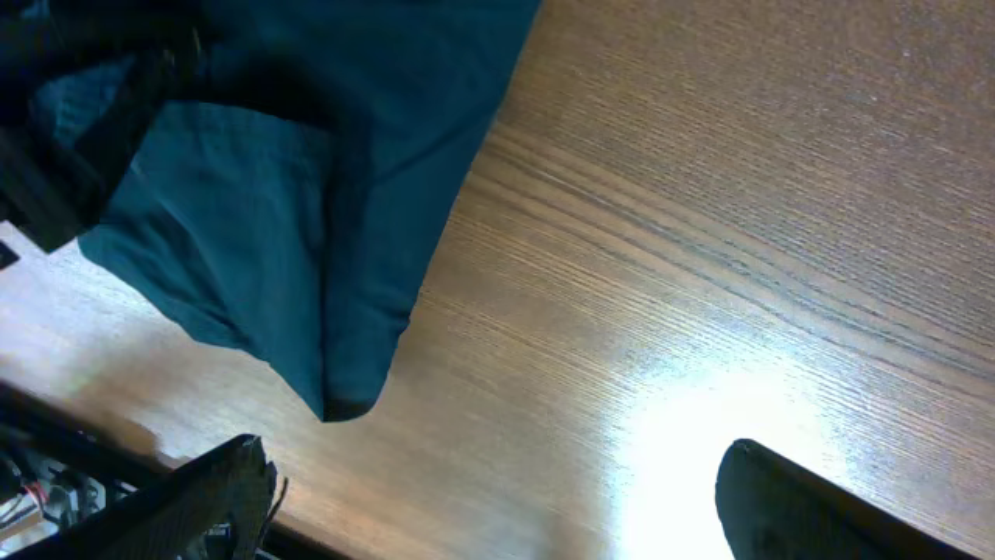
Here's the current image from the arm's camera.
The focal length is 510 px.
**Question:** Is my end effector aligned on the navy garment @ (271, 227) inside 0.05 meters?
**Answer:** No.

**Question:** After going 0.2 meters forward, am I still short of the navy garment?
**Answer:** No.

